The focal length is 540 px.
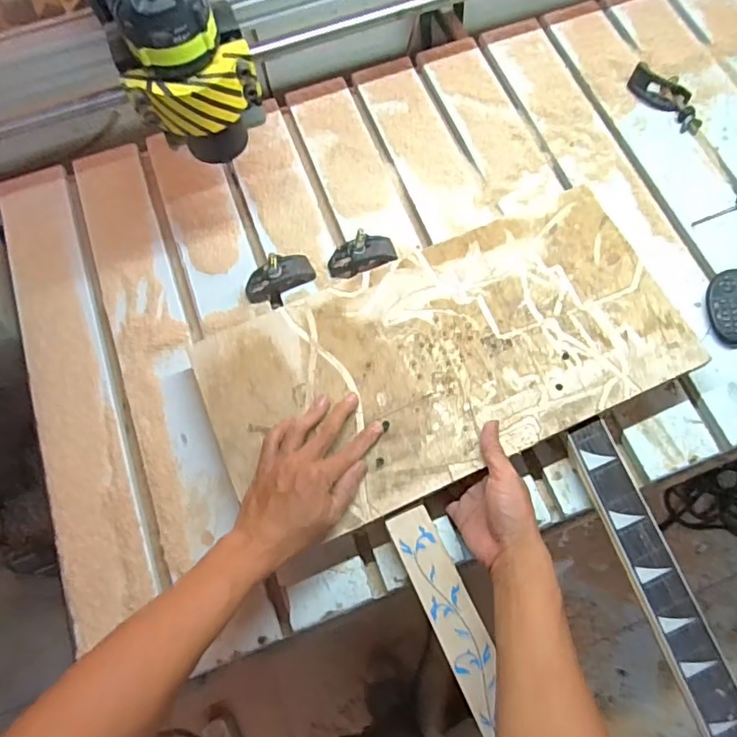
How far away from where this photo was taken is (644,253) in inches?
26.73

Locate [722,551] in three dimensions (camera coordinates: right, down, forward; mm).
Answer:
(857, 444, 1208)

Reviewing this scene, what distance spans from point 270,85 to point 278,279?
18.51 inches

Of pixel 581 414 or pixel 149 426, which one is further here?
pixel 149 426

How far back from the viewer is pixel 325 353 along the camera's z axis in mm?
599

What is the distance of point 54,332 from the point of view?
69.8 centimetres

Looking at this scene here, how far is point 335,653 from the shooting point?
123.9cm

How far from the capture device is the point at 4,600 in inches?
54.66

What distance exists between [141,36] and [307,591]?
0.521 meters

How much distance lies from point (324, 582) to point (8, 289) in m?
0.554

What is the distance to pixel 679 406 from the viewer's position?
1.925 ft

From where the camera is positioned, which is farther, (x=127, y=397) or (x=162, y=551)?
(x=127, y=397)

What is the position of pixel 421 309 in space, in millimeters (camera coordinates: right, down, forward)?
(63, -65, 607)

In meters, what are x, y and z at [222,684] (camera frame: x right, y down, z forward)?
(-0.324, 0.721, 1.215)

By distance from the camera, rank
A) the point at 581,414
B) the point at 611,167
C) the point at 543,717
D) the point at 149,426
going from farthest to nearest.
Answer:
the point at 611,167 → the point at 149,426 → the point at 581,414 → the point at 543,717

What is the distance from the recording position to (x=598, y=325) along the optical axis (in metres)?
0.577

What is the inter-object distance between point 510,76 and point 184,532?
0.748 meters

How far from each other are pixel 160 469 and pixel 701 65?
90.9 centimetres

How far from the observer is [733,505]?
122.0cm

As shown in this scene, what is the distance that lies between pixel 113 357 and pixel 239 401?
0.200 m

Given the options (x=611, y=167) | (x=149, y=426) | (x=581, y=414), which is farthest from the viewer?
(x=611, y=167)

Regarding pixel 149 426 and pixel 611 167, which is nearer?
pixel 149 426

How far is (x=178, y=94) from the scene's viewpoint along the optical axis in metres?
0.494
